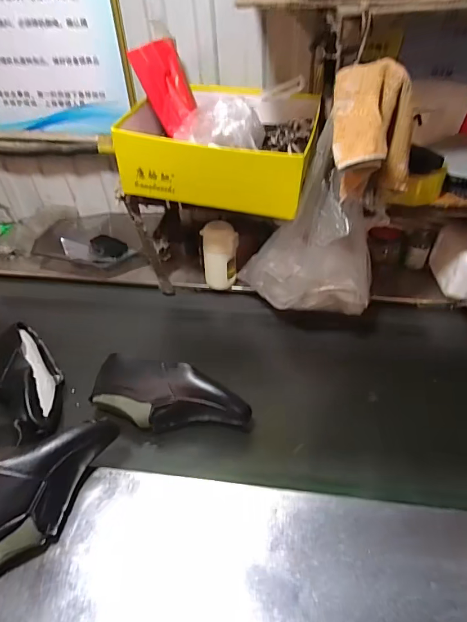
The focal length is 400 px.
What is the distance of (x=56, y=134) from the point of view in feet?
3.29

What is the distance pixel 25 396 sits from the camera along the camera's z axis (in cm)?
68.0

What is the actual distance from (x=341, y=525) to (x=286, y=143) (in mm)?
649

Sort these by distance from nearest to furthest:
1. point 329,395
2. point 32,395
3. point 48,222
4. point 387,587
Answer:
point 387,587
point 32,395
point 329,395
point 48,222

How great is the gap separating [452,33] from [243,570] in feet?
3.10

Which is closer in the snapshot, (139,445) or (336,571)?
(336,571)

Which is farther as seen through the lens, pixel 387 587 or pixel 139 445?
pixel 139 445

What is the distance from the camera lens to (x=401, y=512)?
56.8cm

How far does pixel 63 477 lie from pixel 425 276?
0.90m

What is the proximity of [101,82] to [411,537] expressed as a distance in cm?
104.3

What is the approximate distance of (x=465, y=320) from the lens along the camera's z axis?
89.6 cm

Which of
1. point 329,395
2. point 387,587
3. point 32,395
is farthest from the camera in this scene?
point 329,395

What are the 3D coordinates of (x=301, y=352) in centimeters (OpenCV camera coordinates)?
(14.8, 9.0, 86.8)

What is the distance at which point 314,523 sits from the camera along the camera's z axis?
0.56m

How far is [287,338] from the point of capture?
2.912ft

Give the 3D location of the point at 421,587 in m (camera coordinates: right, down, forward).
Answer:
(0.239, 0.352, 0.510)

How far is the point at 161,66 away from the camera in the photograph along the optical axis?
73.3cm

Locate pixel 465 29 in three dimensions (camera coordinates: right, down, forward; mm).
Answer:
(417, -506, 719)

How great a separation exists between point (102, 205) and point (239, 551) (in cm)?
92.6

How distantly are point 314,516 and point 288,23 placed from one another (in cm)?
88.8

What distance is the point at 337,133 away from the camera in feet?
1.78

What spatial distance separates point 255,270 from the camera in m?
0.85

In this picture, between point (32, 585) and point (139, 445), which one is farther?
point (139, 445)
